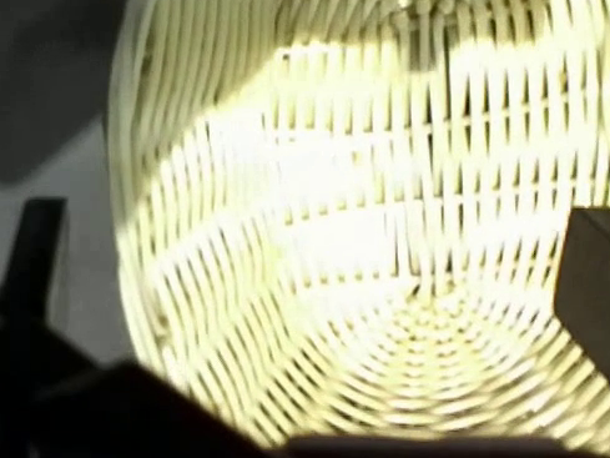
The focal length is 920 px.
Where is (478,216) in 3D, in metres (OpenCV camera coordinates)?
(0.048, -0.004, 0.270)

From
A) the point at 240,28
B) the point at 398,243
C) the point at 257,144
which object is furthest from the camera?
the point at 398,243

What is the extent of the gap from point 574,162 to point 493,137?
2.3cm

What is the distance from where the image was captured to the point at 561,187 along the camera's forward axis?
0.878ft

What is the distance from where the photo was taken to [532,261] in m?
0.277

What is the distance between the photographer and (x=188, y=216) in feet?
0.722

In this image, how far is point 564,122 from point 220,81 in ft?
0.319

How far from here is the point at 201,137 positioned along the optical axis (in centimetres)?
22.3

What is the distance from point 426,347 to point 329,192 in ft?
0.178

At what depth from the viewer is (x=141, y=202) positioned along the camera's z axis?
0.199 meters

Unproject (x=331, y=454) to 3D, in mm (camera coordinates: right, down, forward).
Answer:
(2, 23, 99)

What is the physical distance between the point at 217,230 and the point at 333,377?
6.0 centimetres

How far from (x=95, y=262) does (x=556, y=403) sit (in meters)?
0.134

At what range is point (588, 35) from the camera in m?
0.249

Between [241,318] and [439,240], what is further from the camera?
[439,240]

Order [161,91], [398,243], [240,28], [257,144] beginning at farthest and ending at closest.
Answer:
1. [398,243]
2. [257,144]
3. [240,28]
4. [161,91]

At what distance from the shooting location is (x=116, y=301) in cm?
27.4

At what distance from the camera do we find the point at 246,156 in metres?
0.242

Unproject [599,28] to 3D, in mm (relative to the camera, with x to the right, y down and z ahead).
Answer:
(74, -52, 246)

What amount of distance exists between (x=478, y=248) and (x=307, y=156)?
57mm

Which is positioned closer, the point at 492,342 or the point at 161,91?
the point at 161,91

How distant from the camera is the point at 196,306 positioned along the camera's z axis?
22.4 cm

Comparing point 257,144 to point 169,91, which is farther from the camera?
point 257,144
